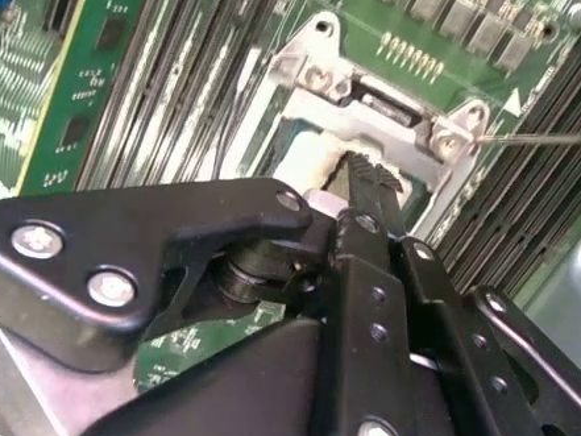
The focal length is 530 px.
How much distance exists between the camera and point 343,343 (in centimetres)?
7.5

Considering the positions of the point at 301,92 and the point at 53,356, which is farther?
the point at 301,92

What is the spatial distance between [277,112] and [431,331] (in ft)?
0.302

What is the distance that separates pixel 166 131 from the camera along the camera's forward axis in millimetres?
168

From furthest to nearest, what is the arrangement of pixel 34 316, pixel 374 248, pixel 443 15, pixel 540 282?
1. pixel 540 282
2. pixel 443 15
3. pixel 374 248
4. pixel 34 316

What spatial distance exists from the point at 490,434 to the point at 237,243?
0.057m

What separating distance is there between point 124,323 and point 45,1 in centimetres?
12.6

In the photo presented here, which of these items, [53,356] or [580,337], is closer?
[53,356]

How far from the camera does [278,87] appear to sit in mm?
162

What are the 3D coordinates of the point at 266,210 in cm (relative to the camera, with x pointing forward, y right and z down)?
(10.7, -0.5, -0.2)

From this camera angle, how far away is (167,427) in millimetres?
59

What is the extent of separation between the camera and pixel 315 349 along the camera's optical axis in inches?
3.18

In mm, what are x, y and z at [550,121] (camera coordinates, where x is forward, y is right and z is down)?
(166, 85, -32)

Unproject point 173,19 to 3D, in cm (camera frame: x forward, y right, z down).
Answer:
(15.4, -3.4, -5.8)

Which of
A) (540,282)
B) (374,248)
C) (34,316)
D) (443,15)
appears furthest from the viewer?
(540,282)

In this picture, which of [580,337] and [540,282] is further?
[540,282]

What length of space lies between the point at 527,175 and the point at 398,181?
47 mm

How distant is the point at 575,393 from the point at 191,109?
0.423ft

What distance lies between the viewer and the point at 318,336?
8.4 cm

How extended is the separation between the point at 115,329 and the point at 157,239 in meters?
0.019

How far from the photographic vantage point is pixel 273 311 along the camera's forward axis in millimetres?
201

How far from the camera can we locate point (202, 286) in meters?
0.107

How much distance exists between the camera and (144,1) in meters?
0.148
